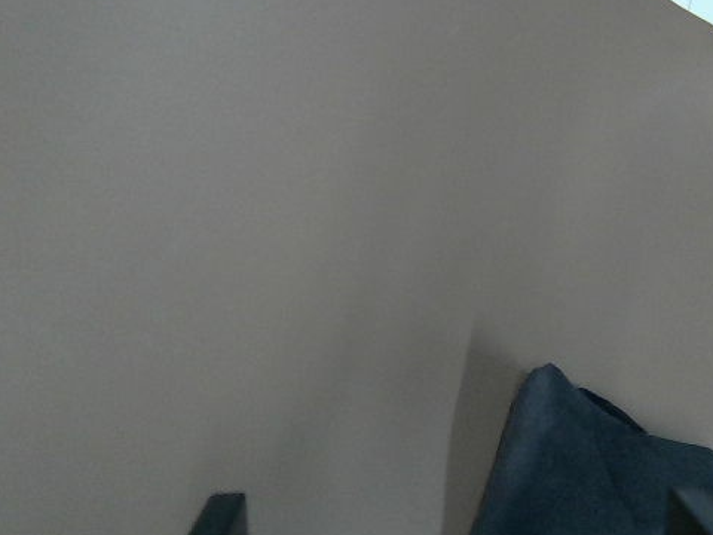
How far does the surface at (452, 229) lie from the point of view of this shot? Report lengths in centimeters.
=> Roughly 28.9 cm from the viewpoint.
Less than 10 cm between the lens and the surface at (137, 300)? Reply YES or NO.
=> NO.
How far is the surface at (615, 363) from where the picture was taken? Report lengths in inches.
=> Its depth is about 12.2 in.
